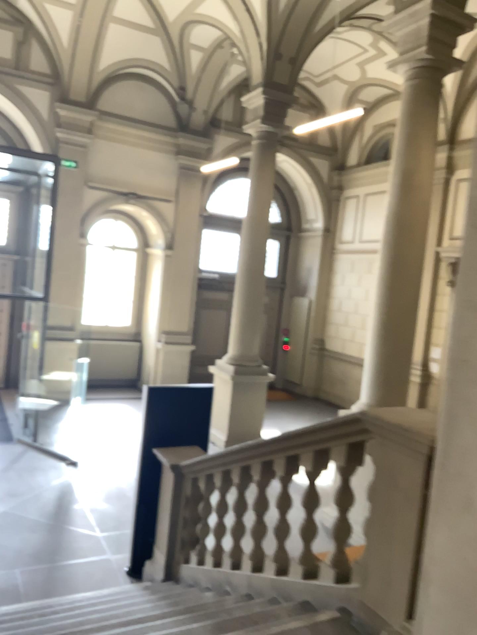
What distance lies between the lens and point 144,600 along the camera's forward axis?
357 cm

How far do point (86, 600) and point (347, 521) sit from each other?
6.81ft

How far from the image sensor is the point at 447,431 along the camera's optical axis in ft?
5.98

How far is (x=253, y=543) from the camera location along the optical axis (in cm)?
363

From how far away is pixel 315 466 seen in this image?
3.14 metres

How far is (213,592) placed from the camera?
11.3 feet

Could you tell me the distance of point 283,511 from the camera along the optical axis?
339cm

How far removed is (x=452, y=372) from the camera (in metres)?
1.79

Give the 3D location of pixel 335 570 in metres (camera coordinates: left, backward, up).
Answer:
(-0.52, -2.85, -1.38)

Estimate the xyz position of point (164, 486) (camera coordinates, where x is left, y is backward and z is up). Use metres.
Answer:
(0.66, -4.78, -1.57)

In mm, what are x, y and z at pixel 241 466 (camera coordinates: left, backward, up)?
(-24, -3719, -1082)

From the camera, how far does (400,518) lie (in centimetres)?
233

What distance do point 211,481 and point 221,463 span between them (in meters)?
0.29

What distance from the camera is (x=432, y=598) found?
72.6 inches
